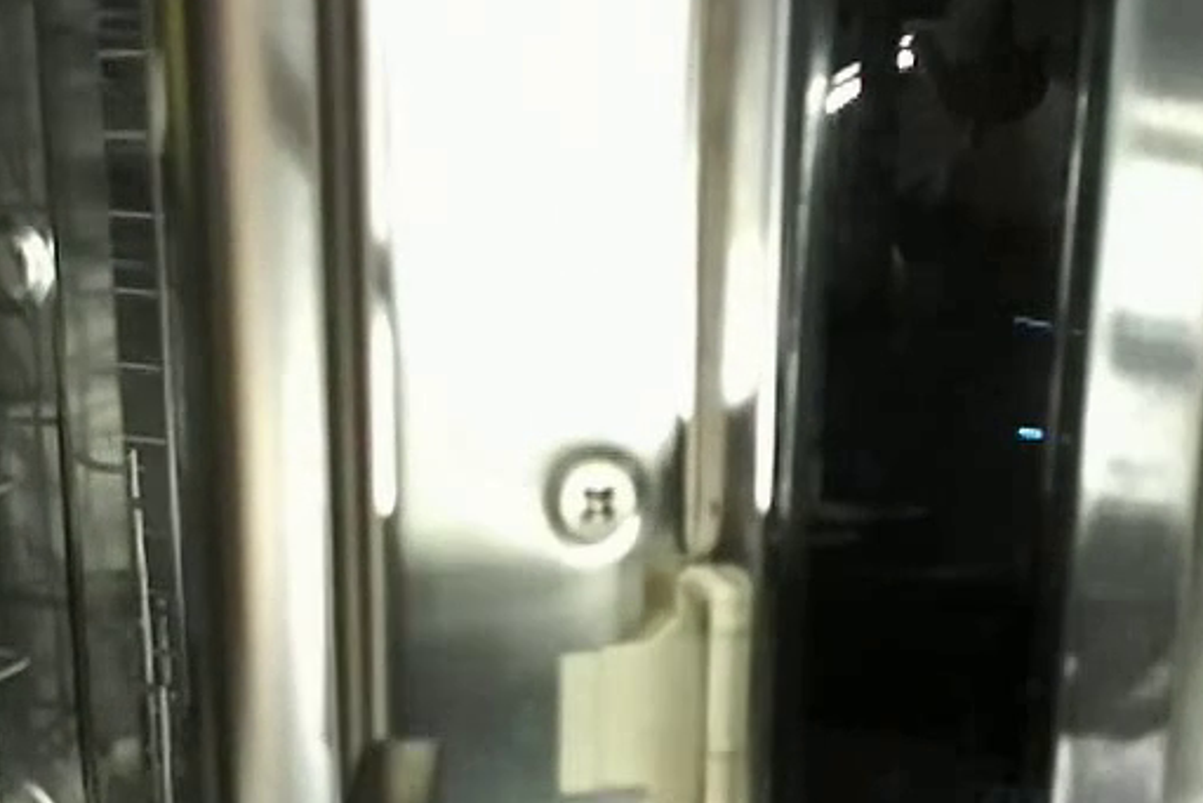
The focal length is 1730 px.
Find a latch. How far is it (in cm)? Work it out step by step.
Position in the image: (655, 693)
Edges: (558, 729), (747, 731)
Size in pixels = √((747 − 558)² + (731 − 729)²) = 189 px
True size ≈ 2.0 cm
Depth = focal length × true size / size in pixels = 1730 × 2.0 / 189 = 18.3 cm
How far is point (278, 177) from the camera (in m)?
0.169
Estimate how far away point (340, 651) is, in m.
0.176
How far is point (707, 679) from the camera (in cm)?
17.2
